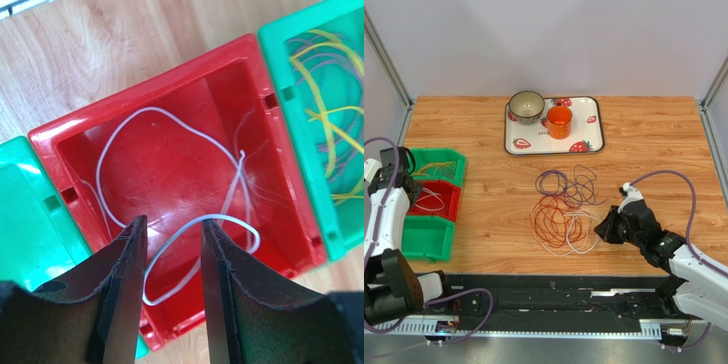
I'd like the distance from the camera to point (x=123, y=173). A rough figure will do.
=> 24 cm
Tell me how far into the scene point (x=201, y=92) sits, measured from the camera. A rough figure will do.
=> 24 cm
Is point (x=125, y=171) in excess of 30 cm from the lens?
=> no
Estimate depth: point (x=152, y=186). A rough figure will do.
=> 25 cm
the depth at point (x=12, y=178)? A rough figure will do.
=> 23 cm
What's the distance from my viewpoint to point (x=205, y=199)? A rough figure will do.
=> 26 cm
What depth does the camera see point (x=360, y=43) at? A rough figure will do.
=> 25 cm
